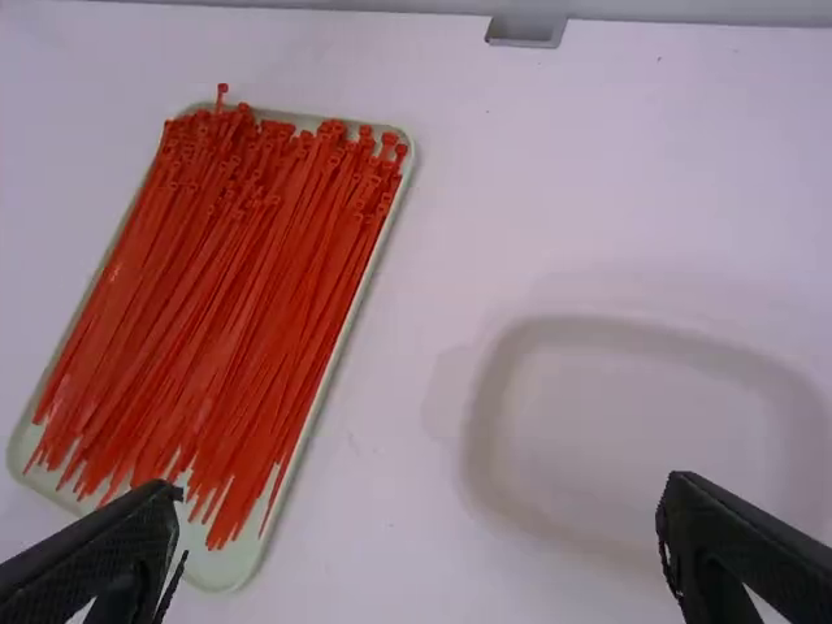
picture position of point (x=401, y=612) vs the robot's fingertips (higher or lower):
lower
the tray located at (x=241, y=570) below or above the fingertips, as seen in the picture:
below
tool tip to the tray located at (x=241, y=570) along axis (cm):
17
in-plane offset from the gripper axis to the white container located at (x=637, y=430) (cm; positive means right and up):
(13, -12)
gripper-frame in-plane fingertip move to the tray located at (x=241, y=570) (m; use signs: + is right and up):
(-0.12, -0.24)
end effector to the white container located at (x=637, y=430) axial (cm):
18
